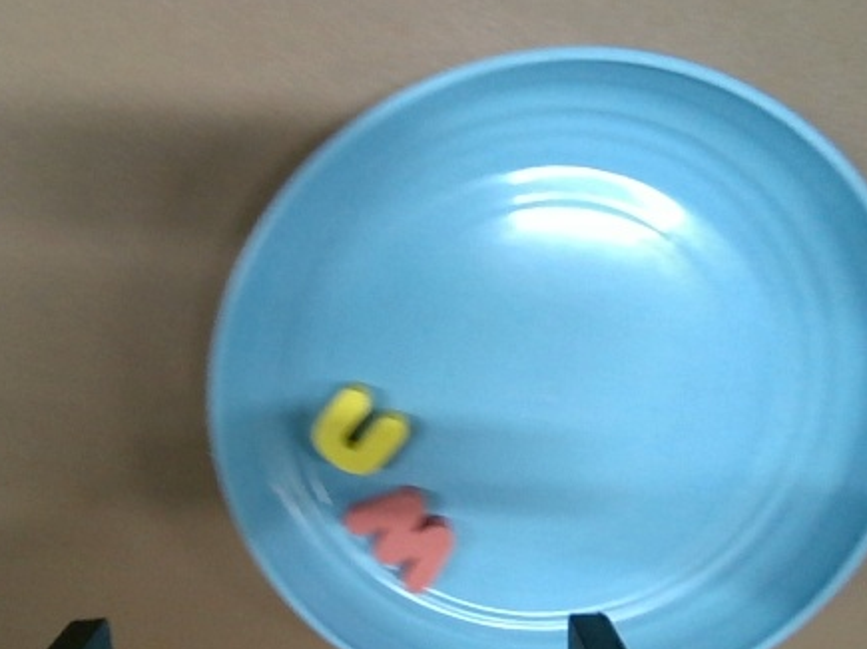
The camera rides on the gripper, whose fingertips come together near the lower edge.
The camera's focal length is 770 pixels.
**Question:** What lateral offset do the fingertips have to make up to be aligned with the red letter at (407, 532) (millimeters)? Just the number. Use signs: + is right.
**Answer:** 16

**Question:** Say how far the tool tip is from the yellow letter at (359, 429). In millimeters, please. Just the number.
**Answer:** 79

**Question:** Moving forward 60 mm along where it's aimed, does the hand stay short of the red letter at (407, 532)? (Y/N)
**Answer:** Y.

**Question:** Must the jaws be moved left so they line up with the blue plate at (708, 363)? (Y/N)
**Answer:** N.

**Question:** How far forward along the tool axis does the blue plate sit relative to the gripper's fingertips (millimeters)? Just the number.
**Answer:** 69

